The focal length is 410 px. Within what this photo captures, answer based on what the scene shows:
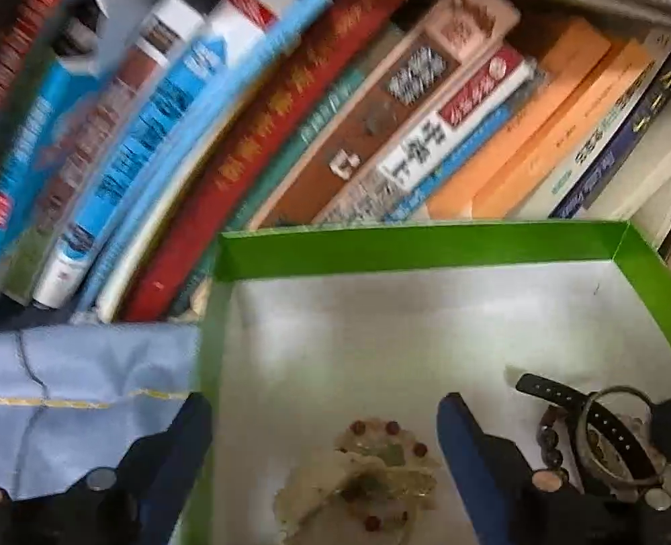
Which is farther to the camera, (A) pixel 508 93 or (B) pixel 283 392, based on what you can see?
(B) pixel 283 392

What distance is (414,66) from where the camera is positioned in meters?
0.17

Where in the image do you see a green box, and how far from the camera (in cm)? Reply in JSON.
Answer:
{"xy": [417, 242], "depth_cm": 22.9}

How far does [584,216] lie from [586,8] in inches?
5.35

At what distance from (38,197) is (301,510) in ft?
0.68

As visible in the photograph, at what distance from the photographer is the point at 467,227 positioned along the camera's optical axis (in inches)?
8.81

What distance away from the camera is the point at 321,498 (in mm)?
146

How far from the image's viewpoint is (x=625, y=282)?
0.24m

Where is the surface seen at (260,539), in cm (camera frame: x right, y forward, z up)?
(-3.3, 15.7, -12.1)

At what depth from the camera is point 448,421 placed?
10.3cm

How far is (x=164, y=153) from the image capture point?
180 millimetres

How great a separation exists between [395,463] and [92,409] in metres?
0.18

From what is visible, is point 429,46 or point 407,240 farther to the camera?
point 407,240

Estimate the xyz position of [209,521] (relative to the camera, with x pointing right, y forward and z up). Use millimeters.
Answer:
(-48, 131, -95)

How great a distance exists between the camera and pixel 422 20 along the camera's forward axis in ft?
0.51

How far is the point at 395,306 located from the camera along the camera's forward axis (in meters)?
0.26

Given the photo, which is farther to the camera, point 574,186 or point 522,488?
point 574,186

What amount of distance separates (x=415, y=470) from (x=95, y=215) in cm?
21.9
